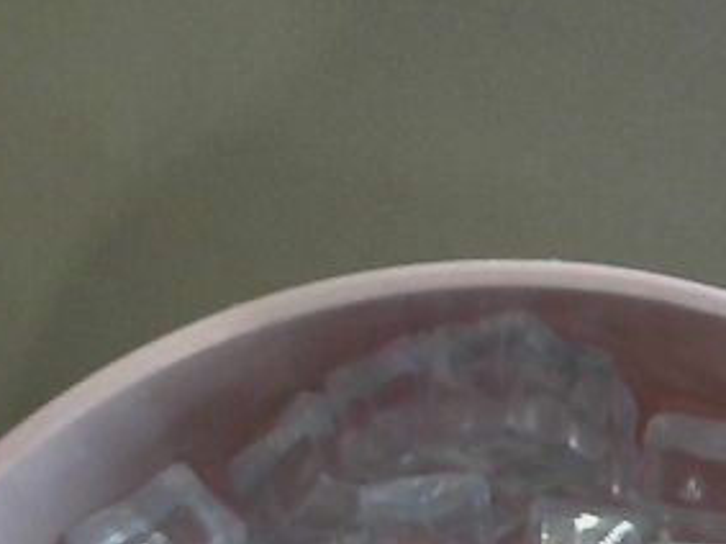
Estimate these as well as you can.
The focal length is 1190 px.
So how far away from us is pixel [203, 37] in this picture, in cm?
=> roughly 25.1 centimeters
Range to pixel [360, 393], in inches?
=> roughly 7.9 inches
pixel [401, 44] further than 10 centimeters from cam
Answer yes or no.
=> yes
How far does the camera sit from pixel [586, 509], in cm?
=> roughly 19.4 centimeters
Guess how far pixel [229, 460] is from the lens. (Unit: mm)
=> roughly 216 millimeters
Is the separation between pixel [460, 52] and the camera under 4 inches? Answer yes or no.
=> no
